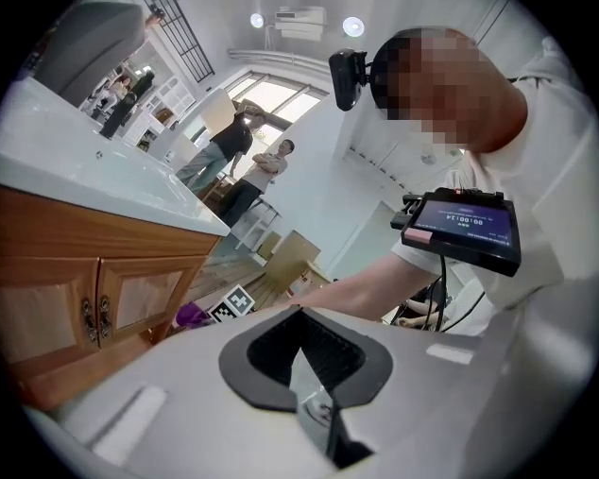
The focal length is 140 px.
- Where along the depth axis is point (296, 274), counting from the camera (feet)?
- About 8.4 feet
- Where along the depth axis is point (267, 285), counting from the camera (feet)?
- About 7.1 feet
- Where along the depth axis is point (294, 202), counting from the camera (feet)?
- About 8.6 feet
- Where along the depth axis is point (391, 179), counting from the camera (feet)?
- About 8.2 feet
- Where along the depth axis is point (402, 187), counting from the camera (feet)?
- About 8.0 feet
- Where along the depth axis is point (231, 266), counting from the camera (feet)?
- About 5.3 feet
- 2 feet: is point (233, 126) farther than that from the camera?
- Yes
- How far are point (231, 266) and point (294, 202) from each other (feet)?
- About 5.3 feet
